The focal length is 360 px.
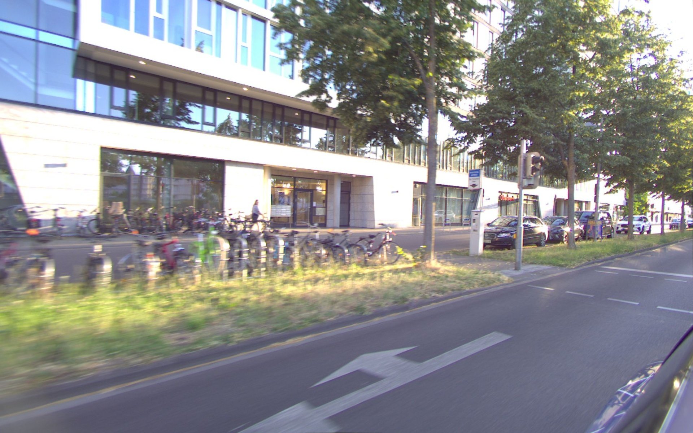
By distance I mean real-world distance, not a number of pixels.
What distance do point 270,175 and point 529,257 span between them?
1431cm

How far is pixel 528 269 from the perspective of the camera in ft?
33.1

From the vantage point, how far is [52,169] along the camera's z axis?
14096 mm

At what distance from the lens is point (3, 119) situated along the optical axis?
13.1m

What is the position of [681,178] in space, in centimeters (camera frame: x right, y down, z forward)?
(2564, -249, 2702)

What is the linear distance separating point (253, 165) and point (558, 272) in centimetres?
1536

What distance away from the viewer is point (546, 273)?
30.1 feet

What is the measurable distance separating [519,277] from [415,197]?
75.1ft

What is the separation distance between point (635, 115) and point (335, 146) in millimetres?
16794

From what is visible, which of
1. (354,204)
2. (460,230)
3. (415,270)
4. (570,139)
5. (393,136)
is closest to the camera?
(415,270)

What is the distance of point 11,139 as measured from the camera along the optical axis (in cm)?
1327

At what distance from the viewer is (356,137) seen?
1073 centimetres

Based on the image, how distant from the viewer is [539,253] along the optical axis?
12.6 m

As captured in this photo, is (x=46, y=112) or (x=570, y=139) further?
(x=570, y=139)

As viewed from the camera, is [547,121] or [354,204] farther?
[354,204]

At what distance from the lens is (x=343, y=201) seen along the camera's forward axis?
28389 mm

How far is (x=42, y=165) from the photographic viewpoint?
45.5 feet

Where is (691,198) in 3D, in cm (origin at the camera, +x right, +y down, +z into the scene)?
(3805, -142, 3895)

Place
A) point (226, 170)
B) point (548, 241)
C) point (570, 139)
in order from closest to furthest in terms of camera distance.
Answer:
point (570, 139), point (548, 241), point (226, 170)

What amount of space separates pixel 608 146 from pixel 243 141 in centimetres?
1973

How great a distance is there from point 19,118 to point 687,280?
2150 centimetres

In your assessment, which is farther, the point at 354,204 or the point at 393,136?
the point at 354,204

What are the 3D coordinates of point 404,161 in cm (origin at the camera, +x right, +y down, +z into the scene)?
(484, -382, 2775)
